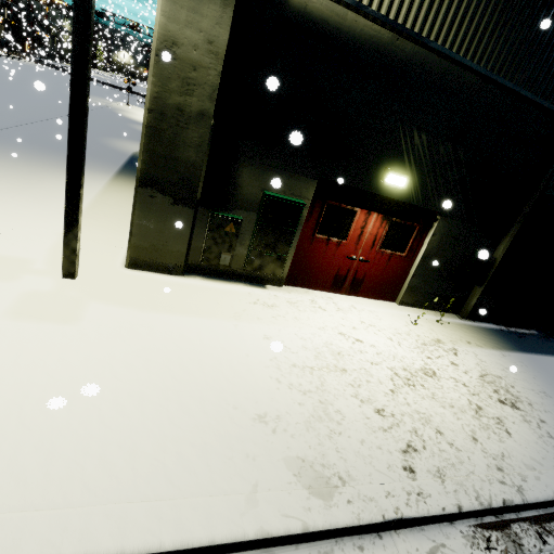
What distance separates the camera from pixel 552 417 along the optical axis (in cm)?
565

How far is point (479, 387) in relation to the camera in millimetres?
5880

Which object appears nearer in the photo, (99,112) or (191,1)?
(191,1)

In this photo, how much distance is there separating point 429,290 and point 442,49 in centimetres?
498

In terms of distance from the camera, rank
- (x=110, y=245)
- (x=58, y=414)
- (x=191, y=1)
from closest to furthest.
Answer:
(x=58, y=414), (x=191, y=1), (x=110, y=245)

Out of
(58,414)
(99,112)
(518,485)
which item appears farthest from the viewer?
(99,112)

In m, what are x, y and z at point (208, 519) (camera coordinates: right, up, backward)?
(-0.55, -1.98, -2.83)

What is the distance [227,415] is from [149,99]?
4475 millimetres

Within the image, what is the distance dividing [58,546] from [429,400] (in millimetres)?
4691

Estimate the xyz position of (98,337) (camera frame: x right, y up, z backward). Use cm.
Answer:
(-221, -77, -446)

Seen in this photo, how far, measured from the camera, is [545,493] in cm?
401

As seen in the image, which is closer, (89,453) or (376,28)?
(89,453)

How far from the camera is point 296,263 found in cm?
728

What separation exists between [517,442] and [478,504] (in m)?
1.77

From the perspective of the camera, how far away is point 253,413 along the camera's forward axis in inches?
157

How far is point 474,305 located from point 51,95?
3062 cm

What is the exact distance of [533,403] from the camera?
590 centimetres

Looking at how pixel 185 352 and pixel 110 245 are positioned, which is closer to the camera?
pixel 185 352

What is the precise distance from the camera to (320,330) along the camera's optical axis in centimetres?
615

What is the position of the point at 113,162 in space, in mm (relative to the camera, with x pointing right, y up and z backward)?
(-5793, 4077, -12854)

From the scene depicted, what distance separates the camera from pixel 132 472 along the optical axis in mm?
3057

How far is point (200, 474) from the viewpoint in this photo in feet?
10.5

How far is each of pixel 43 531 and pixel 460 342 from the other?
7.49m
